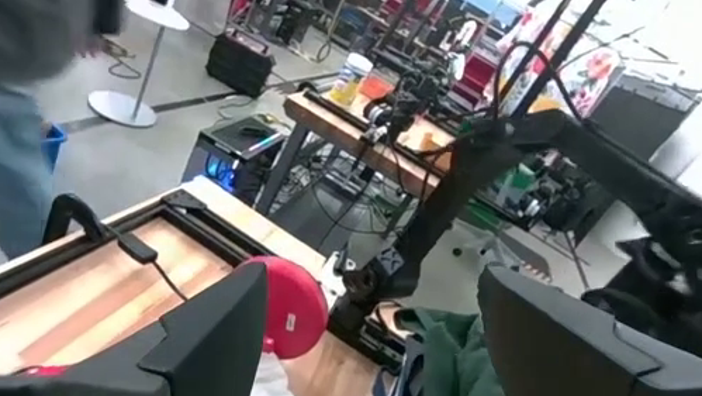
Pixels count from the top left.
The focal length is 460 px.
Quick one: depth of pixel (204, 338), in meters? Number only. 0.067
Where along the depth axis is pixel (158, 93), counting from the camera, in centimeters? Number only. 322.3
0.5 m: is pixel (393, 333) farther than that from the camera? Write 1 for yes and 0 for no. 1
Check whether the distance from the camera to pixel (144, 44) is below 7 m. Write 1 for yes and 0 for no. 1
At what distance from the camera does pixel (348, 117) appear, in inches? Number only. 73.3
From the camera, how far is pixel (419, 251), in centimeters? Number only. 68.4
